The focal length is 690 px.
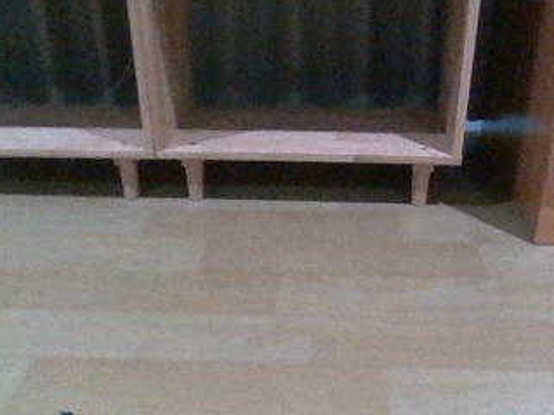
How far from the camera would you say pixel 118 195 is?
1415mm

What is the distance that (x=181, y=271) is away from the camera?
1.157 m

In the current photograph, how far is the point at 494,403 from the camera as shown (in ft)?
2.827

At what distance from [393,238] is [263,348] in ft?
1.246

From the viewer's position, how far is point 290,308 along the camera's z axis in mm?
1056

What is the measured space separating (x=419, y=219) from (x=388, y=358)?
0.420m

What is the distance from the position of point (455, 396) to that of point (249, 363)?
0.283 meters

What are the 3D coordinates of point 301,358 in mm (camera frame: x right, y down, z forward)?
(34, 212, 950)

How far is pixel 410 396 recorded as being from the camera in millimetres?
876

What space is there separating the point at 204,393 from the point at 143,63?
2.173 feet

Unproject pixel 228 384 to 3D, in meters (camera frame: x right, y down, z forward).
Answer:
(-0.065, 0.236, 0.905)

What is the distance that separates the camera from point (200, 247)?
4.021 feet

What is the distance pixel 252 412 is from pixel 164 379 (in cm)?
13.9

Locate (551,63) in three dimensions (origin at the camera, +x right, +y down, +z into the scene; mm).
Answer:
(461, -240, 1171)

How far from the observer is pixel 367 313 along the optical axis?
104.2cm

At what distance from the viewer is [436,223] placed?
50.77 inches

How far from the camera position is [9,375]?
3.042 ft
